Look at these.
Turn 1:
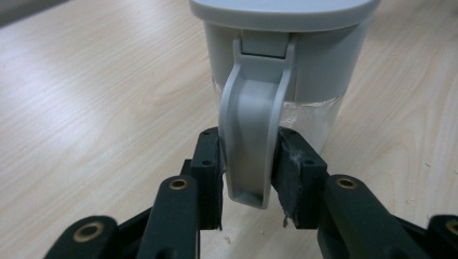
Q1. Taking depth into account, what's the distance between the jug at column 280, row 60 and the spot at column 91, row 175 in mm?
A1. 167 mm

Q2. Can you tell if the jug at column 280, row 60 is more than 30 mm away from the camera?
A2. Yes

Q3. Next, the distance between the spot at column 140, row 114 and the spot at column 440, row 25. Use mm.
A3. 338 mm

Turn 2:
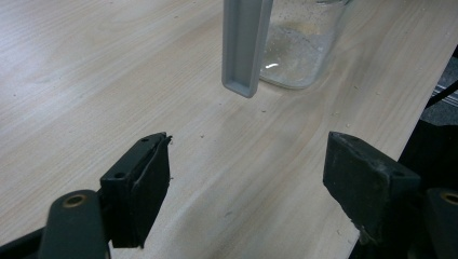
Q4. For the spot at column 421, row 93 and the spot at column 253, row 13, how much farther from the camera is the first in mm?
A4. 69 mm

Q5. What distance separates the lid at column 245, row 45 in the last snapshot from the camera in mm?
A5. 120 mm

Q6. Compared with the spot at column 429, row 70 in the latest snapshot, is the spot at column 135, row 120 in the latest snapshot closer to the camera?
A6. Yes

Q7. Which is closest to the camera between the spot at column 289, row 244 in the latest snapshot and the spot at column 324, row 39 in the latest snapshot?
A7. The spot at column 289, row 244 in the latest snapshot

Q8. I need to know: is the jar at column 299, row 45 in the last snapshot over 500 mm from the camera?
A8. No

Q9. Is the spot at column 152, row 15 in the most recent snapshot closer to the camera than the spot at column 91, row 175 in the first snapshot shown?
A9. No

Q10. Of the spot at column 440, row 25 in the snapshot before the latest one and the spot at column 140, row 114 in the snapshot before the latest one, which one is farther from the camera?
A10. The spot at column 440, row 25 in the snapshot before the latest one

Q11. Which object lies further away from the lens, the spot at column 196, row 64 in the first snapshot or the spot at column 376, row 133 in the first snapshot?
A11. The spot at column 196, row 64 in the first snapshot

